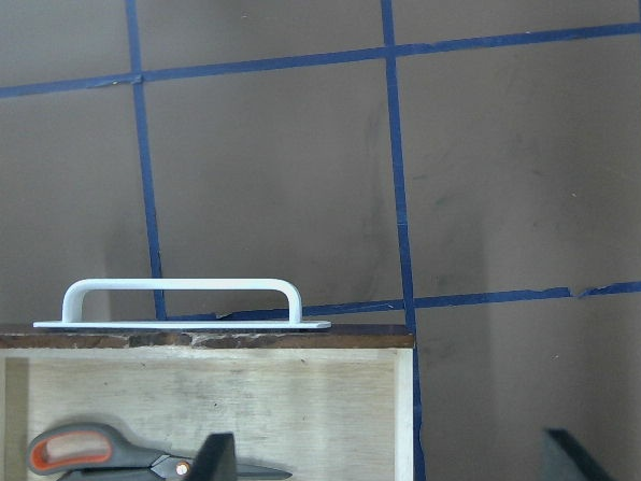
Q1. How much reach is still needed along the approach axis to get level with the handle seen at (80,446)?
A1. 8.3 inches

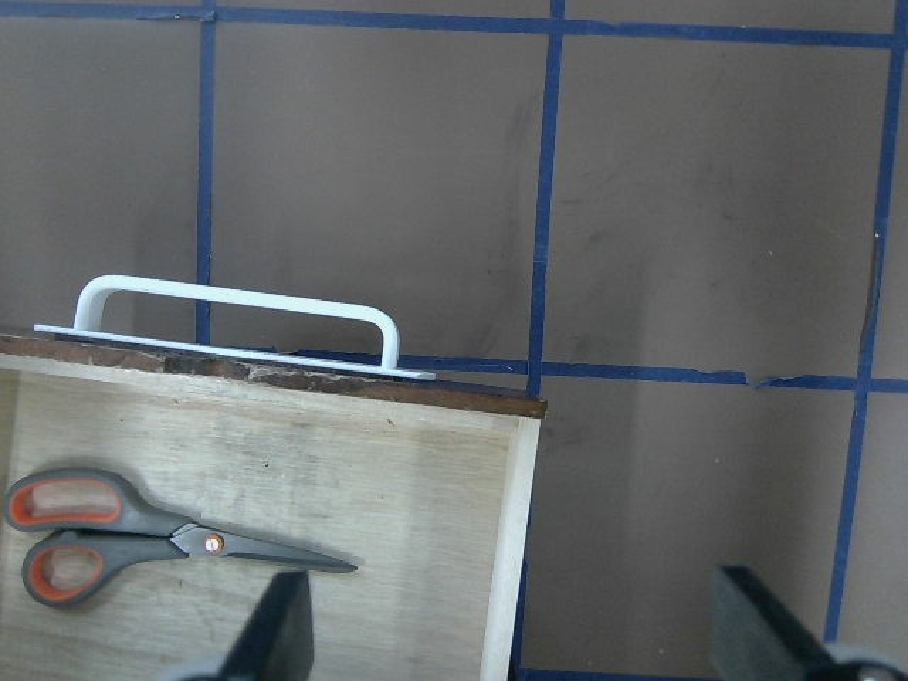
Q2. How much reach is still needed along the approach axis to get level with the handle seen at (64,497)?
A2. 8.2 inches

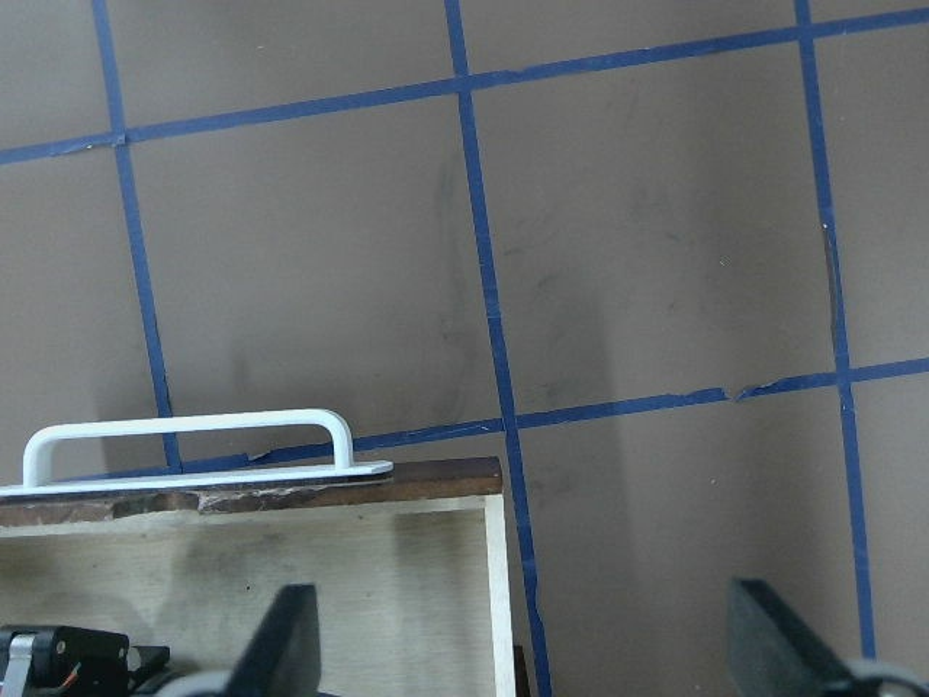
Q3. How much reach is still needed along the approach axis to get level with the handle seen at (37,456)?
A3. 7.1 inches

